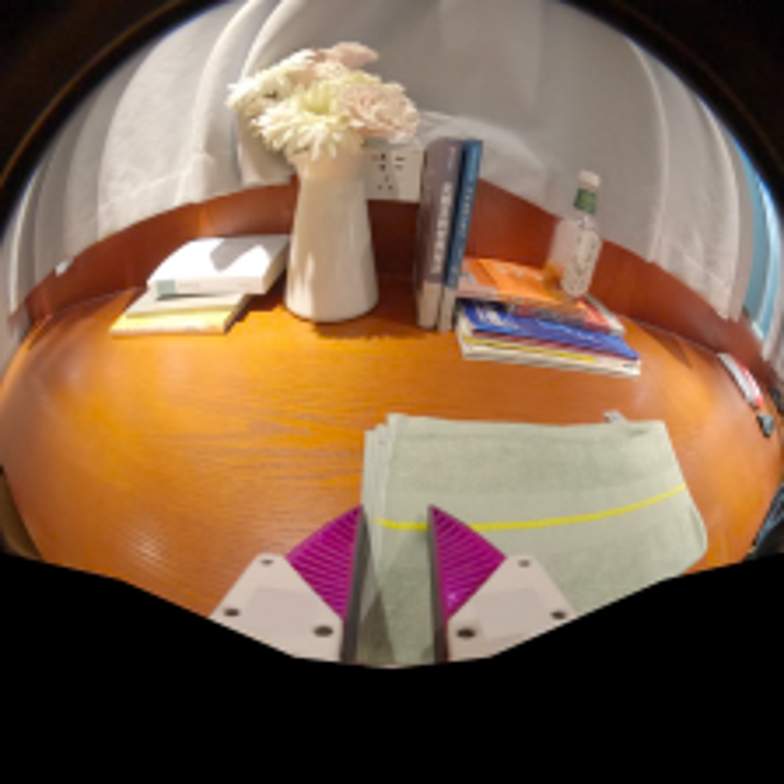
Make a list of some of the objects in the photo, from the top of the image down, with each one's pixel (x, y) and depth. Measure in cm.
- blue book: [470, 152], 22.9 cm
- gray book: [442, 159], 24.8 cm
- white power outlet: [393, 173], 35.5 cm
- clear bottle: [575, 250], 31.7 cm
- white vase: [330, 264], 33.7 cm
- white book: [250, 264], 37.4 cm
- orange book: [526, 288], 39.0 cm
- white book: [145, 306], 36.5 cm
- blue book: [488, 316], 36.6 cm
- yellow book: [211, 320], 35.0 cm
- green towel: [607, 509], 19.7 cm

